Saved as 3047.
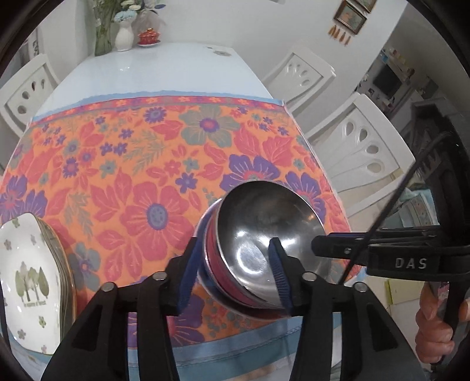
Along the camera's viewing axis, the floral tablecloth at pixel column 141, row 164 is 25.5 centimeters out.
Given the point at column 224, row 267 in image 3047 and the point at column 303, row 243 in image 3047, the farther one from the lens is the point at column 303, row 243 in image 3047.
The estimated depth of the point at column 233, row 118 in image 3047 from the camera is 36.6 centimeters.
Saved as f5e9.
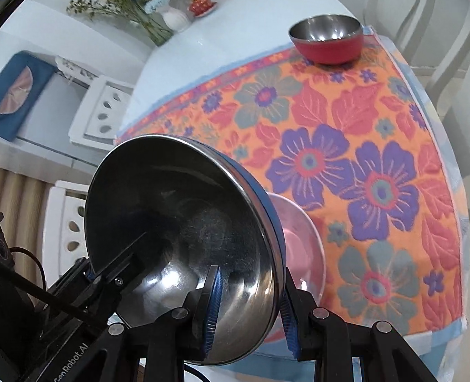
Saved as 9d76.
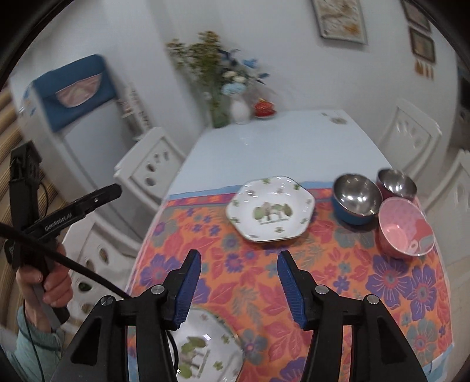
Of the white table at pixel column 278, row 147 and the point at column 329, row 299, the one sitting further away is the white table at pixel column 278, row 147.
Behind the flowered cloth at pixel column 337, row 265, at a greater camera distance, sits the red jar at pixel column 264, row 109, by 48.6 centimeters.
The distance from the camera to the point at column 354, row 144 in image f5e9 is 22.7 centimeters.
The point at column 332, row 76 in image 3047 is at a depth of 50.9 centimeters.
